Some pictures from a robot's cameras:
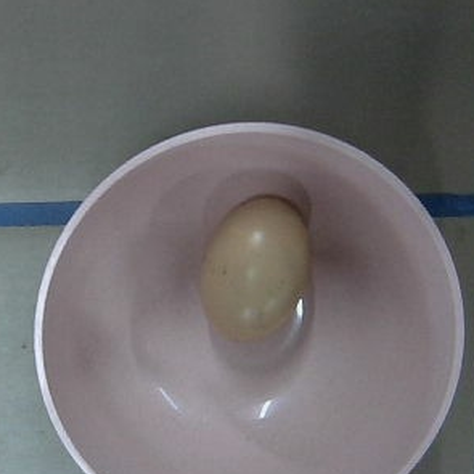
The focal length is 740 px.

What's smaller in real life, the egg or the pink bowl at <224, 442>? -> the egg
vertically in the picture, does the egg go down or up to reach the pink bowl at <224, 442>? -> down
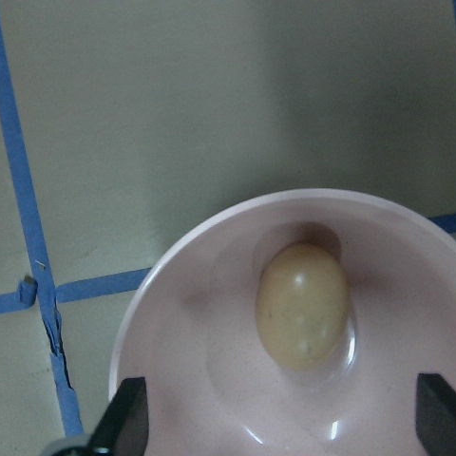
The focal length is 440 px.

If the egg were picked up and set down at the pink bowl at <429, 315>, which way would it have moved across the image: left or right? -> right
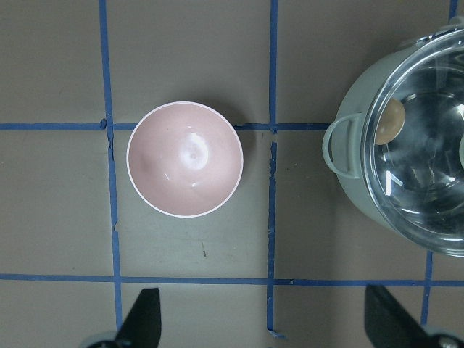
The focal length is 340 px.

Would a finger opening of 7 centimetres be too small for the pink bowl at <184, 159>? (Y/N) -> Y
